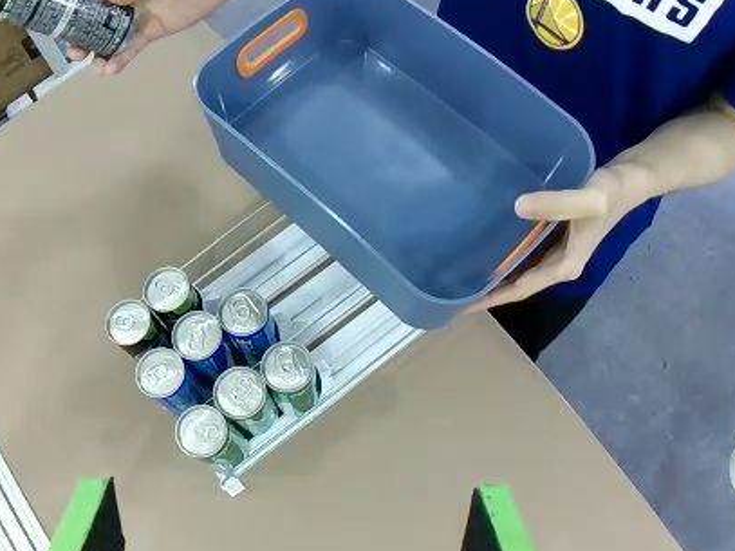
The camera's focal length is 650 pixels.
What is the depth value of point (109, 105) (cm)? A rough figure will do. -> Around 92 cm.
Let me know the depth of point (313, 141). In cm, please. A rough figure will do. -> Approximately 59 cm.
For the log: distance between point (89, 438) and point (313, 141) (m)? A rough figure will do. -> Roughly 0.46 m.
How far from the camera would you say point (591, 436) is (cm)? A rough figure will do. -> About 74 cm from the camera.
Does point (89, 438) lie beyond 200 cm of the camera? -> No.
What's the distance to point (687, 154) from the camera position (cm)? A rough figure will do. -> Its depth is about 55 cm.
